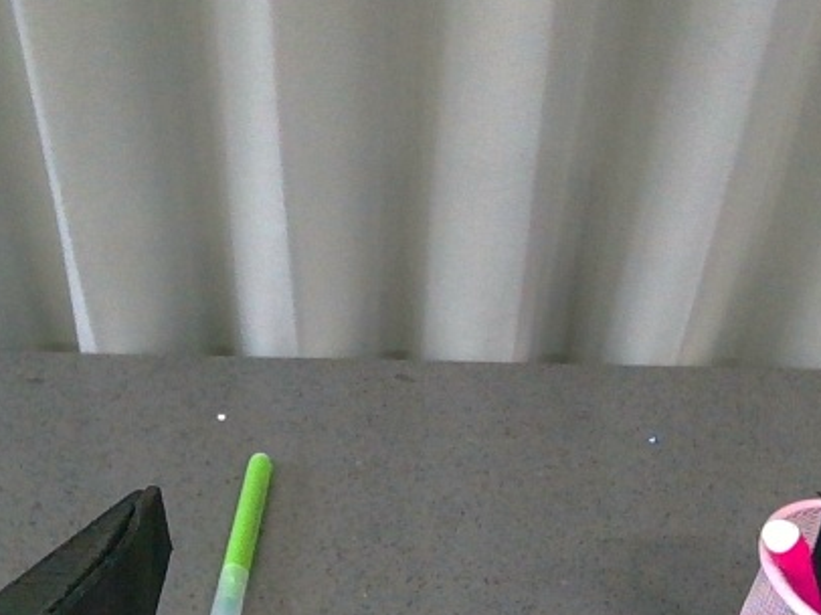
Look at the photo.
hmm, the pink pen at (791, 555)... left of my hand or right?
Right
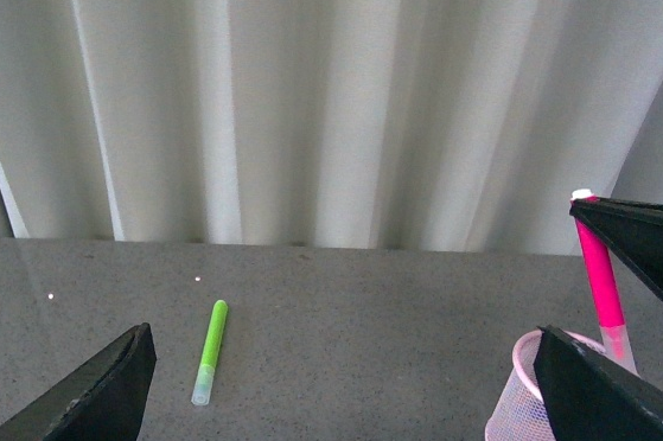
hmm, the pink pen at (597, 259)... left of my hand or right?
Right
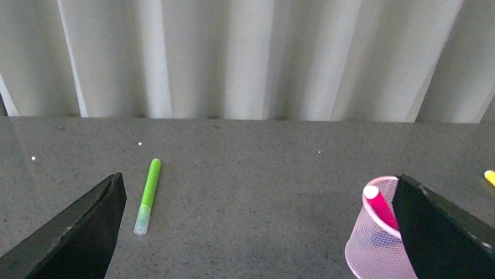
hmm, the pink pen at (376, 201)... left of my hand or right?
Right
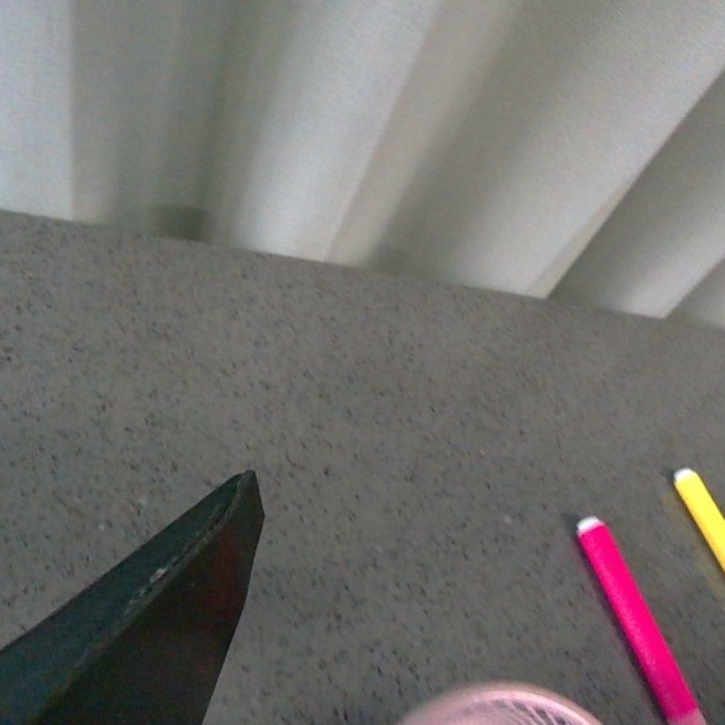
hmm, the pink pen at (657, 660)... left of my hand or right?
Right
